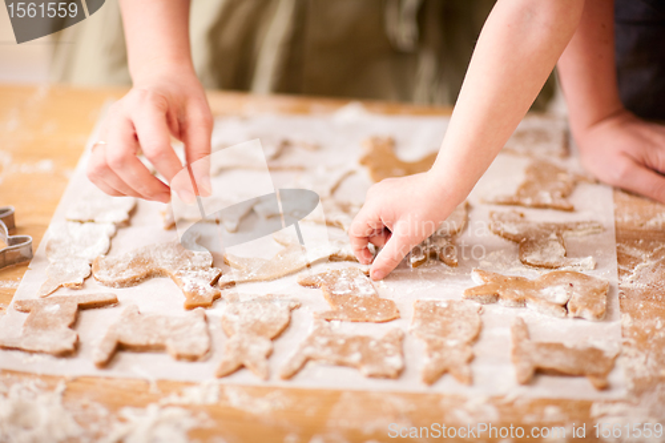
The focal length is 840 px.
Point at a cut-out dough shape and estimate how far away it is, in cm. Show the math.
Location: (544, 293)
Opposite edges: (464, 290), (607, 298)
Span in pixels = √((607 − 464)² + (298 − 290)²) = 143 px
Actual span ≈ 8.5 cm
Depth = focal length × actual span / span in pixels = 840 × 8.5 / 143 = 49.9 cm
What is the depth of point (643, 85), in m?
0.703
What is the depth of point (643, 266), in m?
0.538
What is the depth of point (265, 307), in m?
0.495
